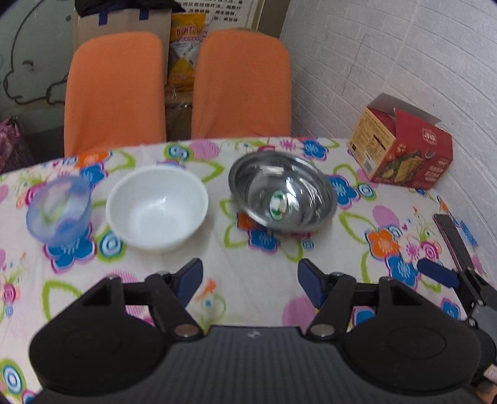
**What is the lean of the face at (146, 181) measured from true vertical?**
27°

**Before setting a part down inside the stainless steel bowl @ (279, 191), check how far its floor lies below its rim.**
0.04 m

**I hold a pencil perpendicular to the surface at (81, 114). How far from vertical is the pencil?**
71°

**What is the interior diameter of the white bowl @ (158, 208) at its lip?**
0.10 m

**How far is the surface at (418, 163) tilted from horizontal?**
90°

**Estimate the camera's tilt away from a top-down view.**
43°

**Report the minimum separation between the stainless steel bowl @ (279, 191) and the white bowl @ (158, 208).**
0.03 m

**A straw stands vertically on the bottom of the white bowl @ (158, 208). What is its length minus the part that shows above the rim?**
0.05 m

